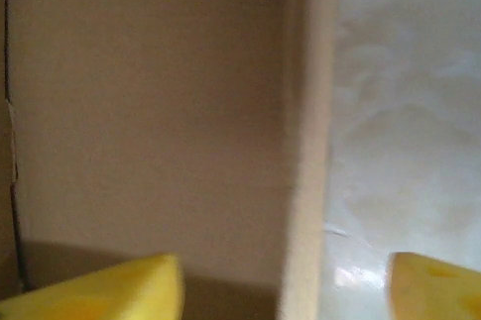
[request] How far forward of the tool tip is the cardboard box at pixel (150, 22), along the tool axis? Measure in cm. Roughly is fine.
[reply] 9 cm.
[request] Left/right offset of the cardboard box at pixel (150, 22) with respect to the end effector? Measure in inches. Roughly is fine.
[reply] 2 in left.
